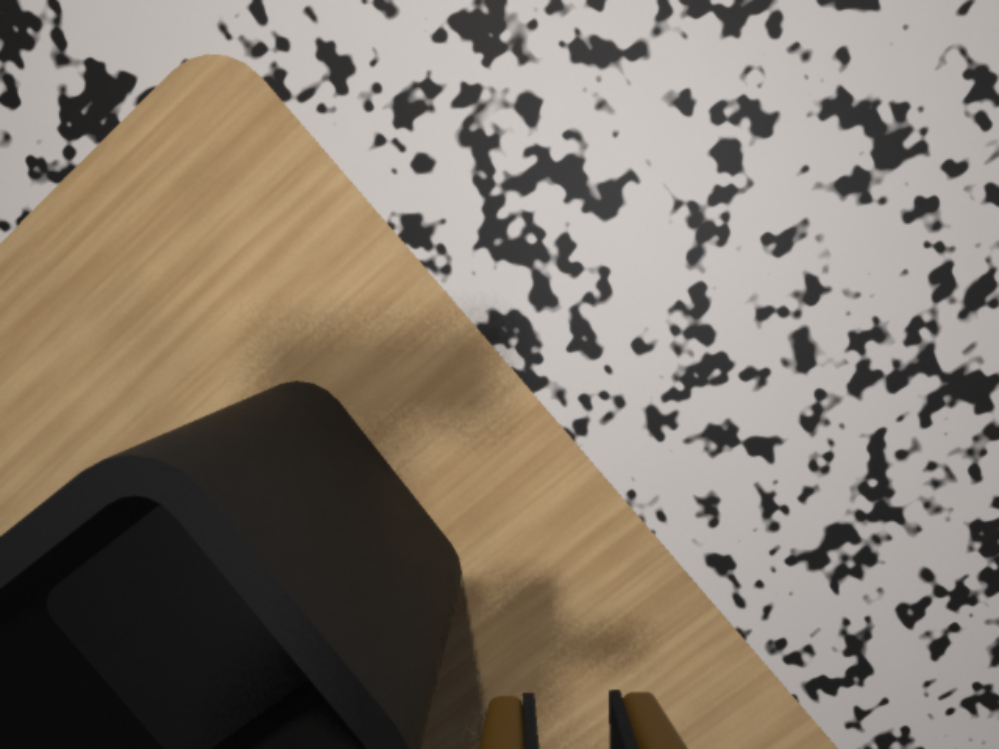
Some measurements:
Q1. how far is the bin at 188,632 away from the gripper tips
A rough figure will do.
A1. About 0.14 metres from the bin at 188,632.

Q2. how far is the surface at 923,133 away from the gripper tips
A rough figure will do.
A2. About 0.17 metres from the surface at 923,133.

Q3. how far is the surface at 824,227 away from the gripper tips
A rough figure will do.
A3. About 0.14 metres from the surface at 824,227.

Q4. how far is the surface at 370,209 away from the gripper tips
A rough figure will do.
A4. About 0.14 metres from the surface at 370,209.

